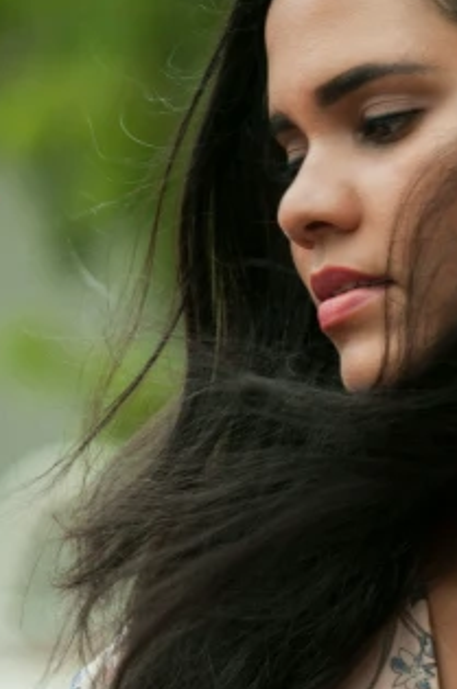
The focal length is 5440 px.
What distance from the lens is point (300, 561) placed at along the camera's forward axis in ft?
12.7

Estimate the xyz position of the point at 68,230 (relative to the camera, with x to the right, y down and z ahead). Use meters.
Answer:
(-0.31, -0.22, 10.71)

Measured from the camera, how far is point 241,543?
3797 mm

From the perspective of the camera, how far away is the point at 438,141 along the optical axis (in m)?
3.59

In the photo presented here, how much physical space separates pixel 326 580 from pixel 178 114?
0.62 metres

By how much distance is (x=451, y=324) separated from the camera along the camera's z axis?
363cm

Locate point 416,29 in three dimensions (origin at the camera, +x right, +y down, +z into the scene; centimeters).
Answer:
(13, -21, 366)

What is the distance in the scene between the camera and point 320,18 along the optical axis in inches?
148

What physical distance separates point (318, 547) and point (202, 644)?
0.35 ft

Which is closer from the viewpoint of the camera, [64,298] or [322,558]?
[322,558]

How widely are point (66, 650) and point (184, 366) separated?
0.23 m

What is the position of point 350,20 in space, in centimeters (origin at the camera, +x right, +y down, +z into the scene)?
(8, -22, 372)

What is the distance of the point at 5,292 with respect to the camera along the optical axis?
21490 mm

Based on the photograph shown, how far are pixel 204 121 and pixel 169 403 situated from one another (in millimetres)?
215

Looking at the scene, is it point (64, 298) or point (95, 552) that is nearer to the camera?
point (95, 552)

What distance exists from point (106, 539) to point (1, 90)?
9.44m

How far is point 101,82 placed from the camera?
11.7 metres

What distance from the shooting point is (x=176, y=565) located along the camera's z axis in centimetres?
385

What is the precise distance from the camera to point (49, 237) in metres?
16.0

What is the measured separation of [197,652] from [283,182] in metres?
0.42
